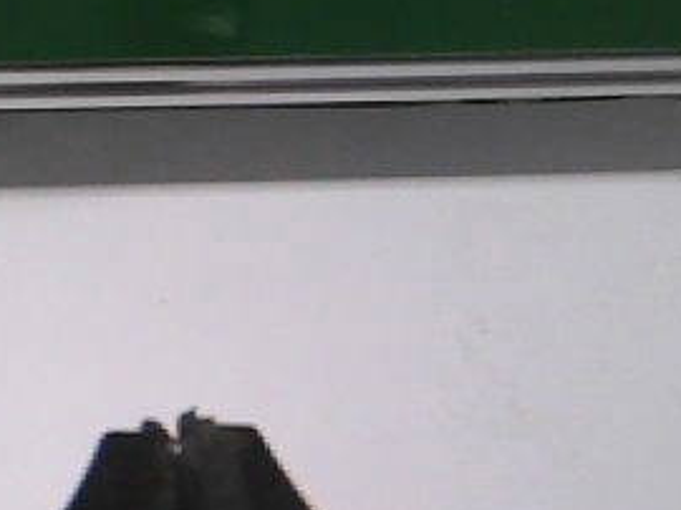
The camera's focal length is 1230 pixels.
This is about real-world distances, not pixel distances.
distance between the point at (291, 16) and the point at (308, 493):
129 mm
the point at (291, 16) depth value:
319 mm
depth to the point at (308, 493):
342 mm
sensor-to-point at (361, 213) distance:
379 mm
